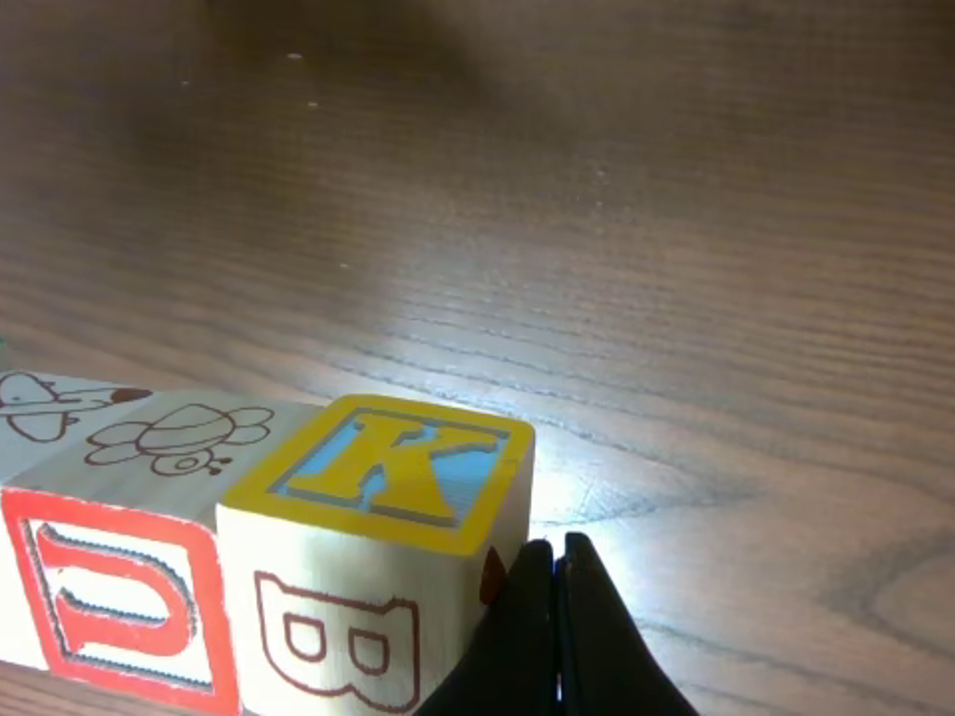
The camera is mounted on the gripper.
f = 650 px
Determine the lateral and vertical displacement of the end effector required to align it with the block at [373, 526] in the gripper's frame.
A: 2 centimetres left / 2 centimetres up B: 2 centimetres left / 2 centimetres down
A
